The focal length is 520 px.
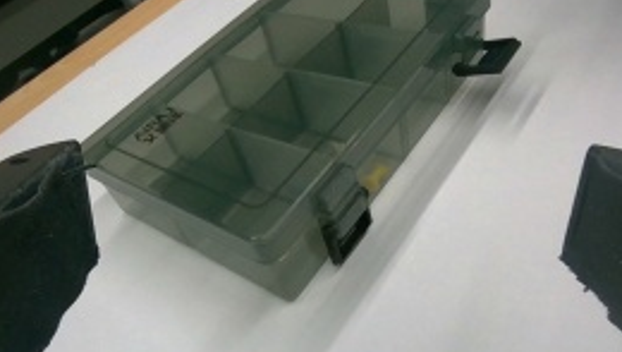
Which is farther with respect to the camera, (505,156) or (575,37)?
(575,37)

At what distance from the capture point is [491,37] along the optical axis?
0.324m

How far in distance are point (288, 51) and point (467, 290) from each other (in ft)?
0.632

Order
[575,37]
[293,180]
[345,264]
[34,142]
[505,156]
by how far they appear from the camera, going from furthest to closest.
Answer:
[34,142] → [575,37] → [505,156] → [345,264] → [293,180]

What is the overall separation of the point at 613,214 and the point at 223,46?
0.867ft

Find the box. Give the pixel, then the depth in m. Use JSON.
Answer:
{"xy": [288, 116], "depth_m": 0.278}

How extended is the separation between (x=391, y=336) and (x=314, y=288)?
0.039 m

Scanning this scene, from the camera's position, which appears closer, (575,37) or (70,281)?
(70,281)

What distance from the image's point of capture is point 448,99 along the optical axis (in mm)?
284

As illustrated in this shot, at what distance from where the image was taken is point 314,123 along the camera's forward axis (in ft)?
0.934

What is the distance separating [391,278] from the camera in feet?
0.708

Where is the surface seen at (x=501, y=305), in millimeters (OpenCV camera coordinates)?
(72, 49, 197)

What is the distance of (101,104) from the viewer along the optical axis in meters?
0.378

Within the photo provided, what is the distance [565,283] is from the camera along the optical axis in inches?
7.76

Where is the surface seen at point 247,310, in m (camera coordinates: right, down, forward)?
(-0.027, 0.058, 0.221)

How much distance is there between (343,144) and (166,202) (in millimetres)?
78

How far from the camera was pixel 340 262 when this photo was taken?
22.1 centimetres

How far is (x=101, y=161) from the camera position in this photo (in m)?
0.255
